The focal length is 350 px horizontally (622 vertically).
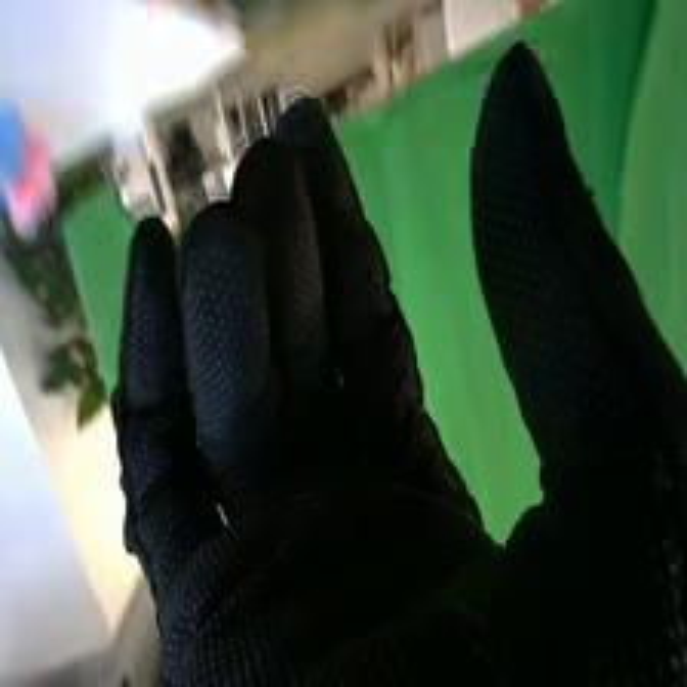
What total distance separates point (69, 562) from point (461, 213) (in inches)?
127.22

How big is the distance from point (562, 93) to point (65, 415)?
130.15 inches

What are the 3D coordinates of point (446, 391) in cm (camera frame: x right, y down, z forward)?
(29.6, 8.4, 103.1)

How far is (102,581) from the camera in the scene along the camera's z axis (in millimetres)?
2784

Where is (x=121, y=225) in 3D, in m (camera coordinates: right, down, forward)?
(-0.553, -0.160, 0.845)

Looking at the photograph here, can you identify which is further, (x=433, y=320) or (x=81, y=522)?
(x=81, y=522)

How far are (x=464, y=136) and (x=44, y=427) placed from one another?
306.2 centimetres

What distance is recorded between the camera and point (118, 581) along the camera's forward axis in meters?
2.899

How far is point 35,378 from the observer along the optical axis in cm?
249.6

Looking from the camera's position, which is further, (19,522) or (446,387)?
(19,522)

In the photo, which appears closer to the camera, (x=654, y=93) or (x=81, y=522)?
(x=654, y=93)

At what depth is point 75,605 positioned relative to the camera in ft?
8.998

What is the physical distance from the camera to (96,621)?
9.149ft

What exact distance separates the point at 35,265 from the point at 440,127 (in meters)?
2.948

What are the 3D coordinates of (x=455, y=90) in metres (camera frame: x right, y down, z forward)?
(0.279, -0.361, 0.885)

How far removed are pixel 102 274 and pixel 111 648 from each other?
2.802 metres

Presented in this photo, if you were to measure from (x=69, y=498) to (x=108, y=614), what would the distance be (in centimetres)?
63.2

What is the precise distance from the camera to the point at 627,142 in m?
0.863

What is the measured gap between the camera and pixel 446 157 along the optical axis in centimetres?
91.3

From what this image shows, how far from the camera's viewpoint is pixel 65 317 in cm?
257.4

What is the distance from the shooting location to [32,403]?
2.463 m
